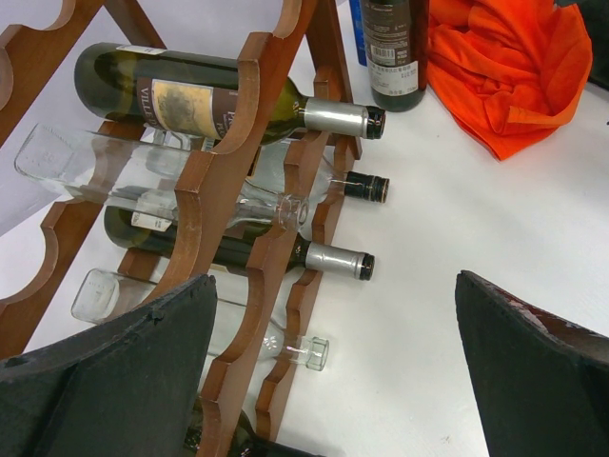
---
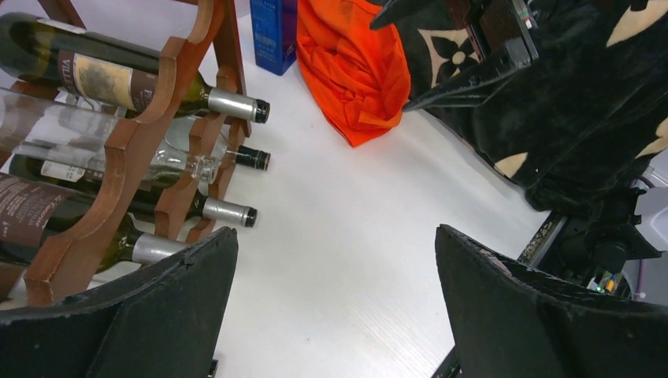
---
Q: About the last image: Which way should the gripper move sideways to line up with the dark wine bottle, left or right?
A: left
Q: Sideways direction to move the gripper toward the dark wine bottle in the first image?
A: right
